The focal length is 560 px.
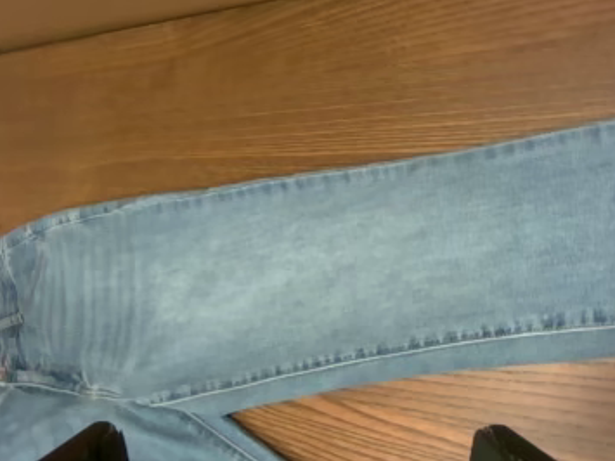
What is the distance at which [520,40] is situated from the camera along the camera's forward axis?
44.4cm

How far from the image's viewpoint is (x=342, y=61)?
52.6 cm

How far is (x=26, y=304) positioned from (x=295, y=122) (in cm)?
42.4

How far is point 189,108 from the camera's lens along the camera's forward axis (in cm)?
61.8

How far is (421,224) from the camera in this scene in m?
0.461

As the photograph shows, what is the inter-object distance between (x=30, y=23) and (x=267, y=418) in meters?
0.574

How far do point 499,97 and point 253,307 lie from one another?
0.282m

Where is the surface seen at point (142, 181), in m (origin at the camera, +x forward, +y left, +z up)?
(0.637, 0.187, 0.056)

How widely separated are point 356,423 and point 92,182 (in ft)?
1.422

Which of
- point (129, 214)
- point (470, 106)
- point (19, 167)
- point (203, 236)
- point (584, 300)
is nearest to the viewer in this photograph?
point (584, 300)

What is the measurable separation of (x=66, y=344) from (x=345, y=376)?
363mm

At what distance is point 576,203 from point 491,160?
71mm

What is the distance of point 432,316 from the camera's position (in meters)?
0.444

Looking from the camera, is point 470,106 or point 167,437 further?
point 167,437

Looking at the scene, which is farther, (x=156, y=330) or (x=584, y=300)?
(x=156, y=330)

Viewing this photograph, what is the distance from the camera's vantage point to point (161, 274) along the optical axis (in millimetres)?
594

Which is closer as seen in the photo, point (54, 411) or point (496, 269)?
point (496, 269)

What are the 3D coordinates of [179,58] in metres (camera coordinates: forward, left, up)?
(0.638, 0.145, 0.195)

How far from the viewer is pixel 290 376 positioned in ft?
1.640

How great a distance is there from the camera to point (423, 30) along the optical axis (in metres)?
0.488

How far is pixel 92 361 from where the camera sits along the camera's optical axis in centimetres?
62.8

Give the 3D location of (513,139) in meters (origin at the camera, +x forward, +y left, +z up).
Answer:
(0.434, -0.157, 0.069)

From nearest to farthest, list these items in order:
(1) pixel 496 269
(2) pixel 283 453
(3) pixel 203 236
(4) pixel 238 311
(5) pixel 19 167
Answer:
(1) pixel 496 269 < (2) pixel 283 453 < (4) pixel 238 311 < (3) pixel 203 236 < (5) pixel 19 167
